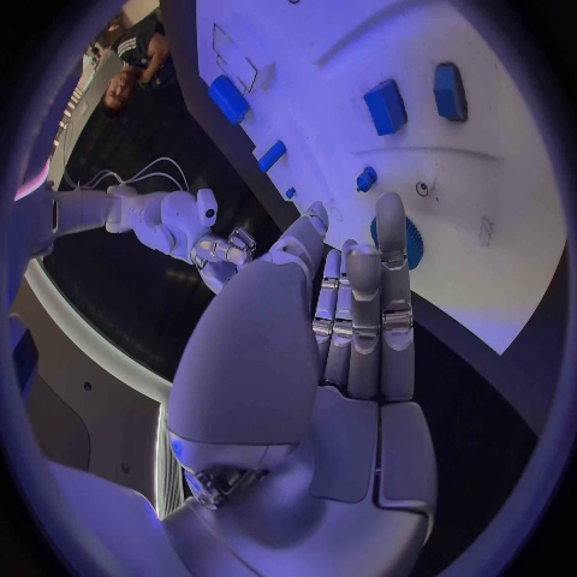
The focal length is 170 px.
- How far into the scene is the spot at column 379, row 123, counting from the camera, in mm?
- 64 mm.
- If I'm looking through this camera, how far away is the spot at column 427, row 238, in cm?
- 11.3 cm.
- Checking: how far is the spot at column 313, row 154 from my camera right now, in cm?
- 16.8 cm.
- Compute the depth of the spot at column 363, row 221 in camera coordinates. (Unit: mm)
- 184 mm.
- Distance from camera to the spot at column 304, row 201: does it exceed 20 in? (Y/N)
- N.
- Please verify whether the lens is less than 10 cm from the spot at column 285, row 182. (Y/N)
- N.
